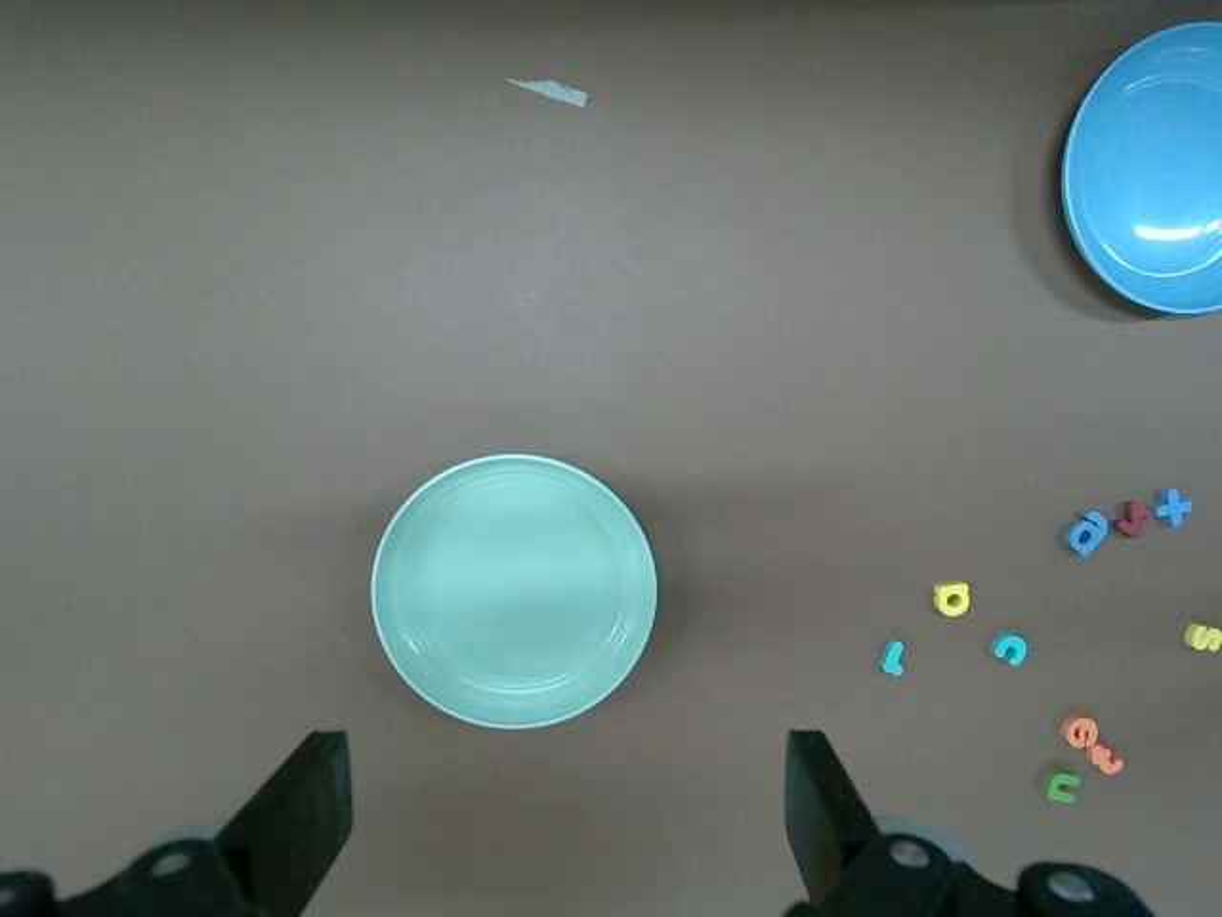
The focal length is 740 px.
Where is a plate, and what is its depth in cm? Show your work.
Position in the image: (516, 581)
Edges: (415, 493), (612, 690)
Span in pixels = √((612 - 415)² + (690 - 493)²) = 279 px
True span ≈ 19.7 cm
Distance = focal length × true span / span in pixels = 740 × 19.7 / 279 = 52.3 cm
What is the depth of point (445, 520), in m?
0.53
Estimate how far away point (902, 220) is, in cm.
53.2
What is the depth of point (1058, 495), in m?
0.56
